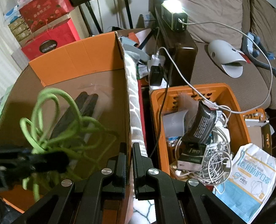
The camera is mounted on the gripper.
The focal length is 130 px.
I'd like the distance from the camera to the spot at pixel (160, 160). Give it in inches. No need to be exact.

Roughly 10 in.

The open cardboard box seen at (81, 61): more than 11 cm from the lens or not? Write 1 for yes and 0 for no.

1

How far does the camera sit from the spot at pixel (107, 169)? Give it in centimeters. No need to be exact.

Roughly 8 cm.

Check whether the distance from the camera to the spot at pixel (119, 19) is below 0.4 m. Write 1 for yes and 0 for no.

0

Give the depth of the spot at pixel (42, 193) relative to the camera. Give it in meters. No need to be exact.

Roughly 0.14 m.

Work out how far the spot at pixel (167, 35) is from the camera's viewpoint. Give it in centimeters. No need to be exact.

Roughly 40 cm.

